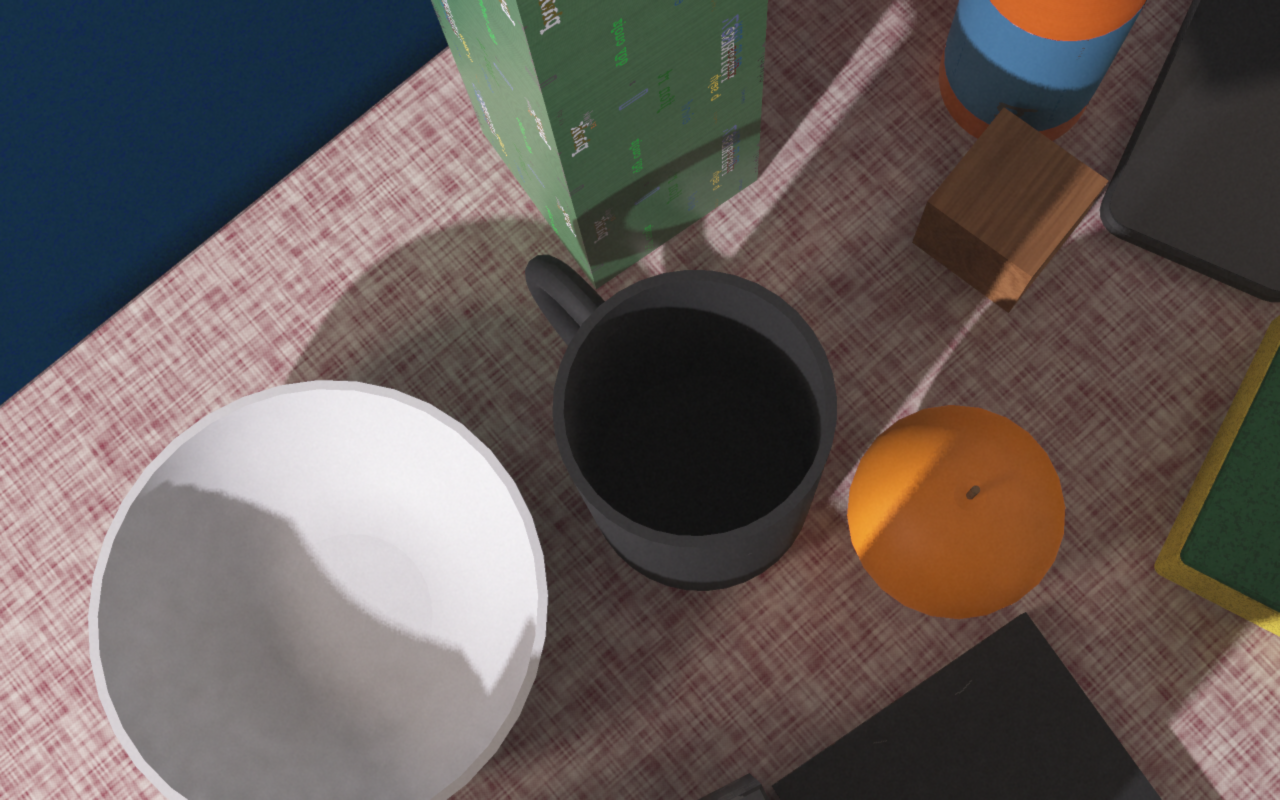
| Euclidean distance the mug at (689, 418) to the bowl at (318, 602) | 13.8cm |
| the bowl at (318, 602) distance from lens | 50.9cm |
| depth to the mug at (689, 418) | 51.6cm |
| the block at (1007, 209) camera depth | 48.8cm |
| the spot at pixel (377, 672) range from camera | 50.2cm |
